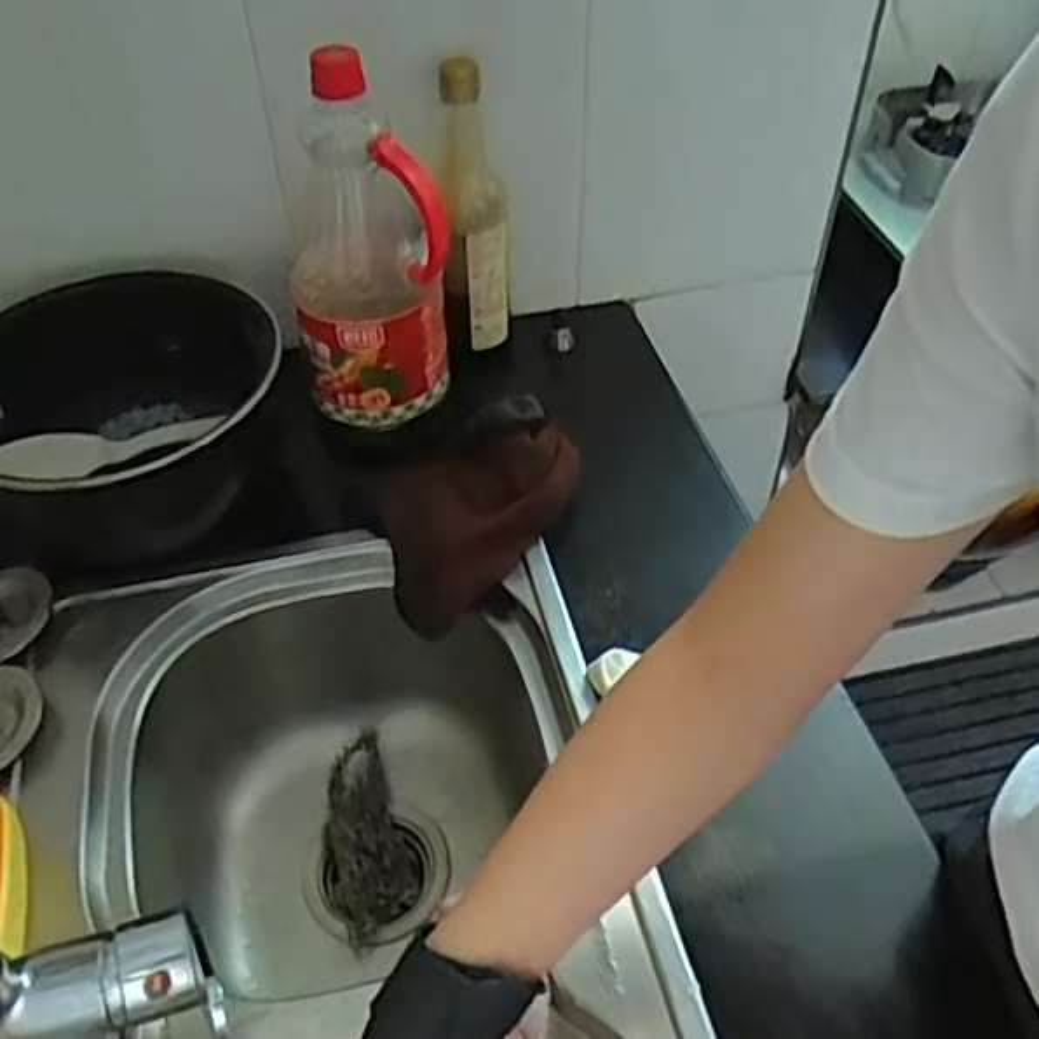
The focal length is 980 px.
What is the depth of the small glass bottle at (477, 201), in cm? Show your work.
Endpoints: (466, 55), (481, 351)
True span ≈ 23.5 cm
Apparent span = √((481 − 466)² + (351 − 55)²) = 296 px
Depth = focal length × true span ÷ apparent span = 980 × 23.5 ÷ 296 = 77.8 cm
